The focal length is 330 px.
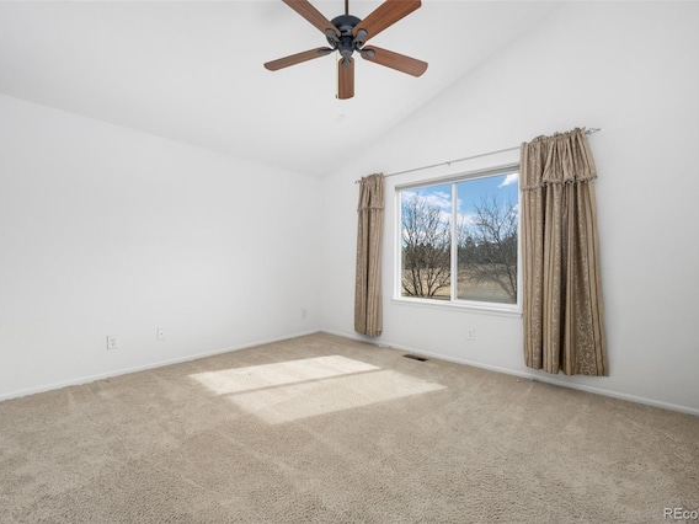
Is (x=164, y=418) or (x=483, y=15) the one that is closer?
(x=164, y=418)

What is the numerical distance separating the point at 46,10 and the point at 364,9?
2.14 meters

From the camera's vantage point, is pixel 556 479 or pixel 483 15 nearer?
pixel 556 479

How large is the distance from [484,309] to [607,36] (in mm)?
2603

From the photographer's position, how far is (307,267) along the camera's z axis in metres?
5.02

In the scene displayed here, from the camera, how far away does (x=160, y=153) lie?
137 inches

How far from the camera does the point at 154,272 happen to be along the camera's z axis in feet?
11.3

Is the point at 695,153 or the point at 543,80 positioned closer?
the point at 695,153

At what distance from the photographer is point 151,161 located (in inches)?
134

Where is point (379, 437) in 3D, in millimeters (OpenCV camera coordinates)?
(193, 1124, 2117)

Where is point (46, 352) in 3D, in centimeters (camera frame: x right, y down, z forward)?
(-256, 77, 279)

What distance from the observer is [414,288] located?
168 inches

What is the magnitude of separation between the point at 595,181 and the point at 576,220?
1.17 ft

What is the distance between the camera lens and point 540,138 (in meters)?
3.02

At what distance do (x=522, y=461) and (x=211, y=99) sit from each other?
3.72m

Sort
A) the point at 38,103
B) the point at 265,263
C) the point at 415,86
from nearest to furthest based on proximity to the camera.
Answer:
the point at 38,103
the point at 415,86
the point at 265,263

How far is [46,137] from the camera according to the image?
2.80 meters

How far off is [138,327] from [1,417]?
3.72 ft

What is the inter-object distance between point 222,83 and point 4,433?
3.01m

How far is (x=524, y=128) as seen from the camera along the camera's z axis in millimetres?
3215

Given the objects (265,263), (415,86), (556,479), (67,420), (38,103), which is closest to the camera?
(556,479)

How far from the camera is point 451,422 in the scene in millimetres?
2314

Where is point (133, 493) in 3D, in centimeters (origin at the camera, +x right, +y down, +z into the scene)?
(-103, 111, 158)
